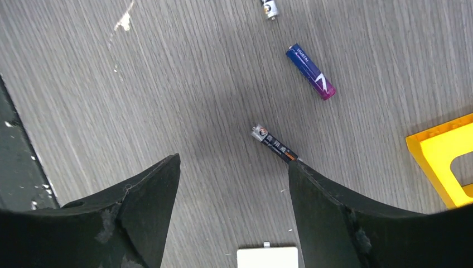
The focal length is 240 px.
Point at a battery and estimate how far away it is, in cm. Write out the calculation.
Pixel: (322, 86)
Opposite edges: (290, 47), (331, 96)
Span in the image = √((331 − 290)² + (96 − 47)²) = 64 px
Real span ≈ 4.3 cm
Depth = focal length × real span / span in the image = 240 × 4.3 / 64 = 16.1 cm
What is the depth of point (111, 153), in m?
0.18
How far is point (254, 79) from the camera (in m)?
0.17
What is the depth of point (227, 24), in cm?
16.4
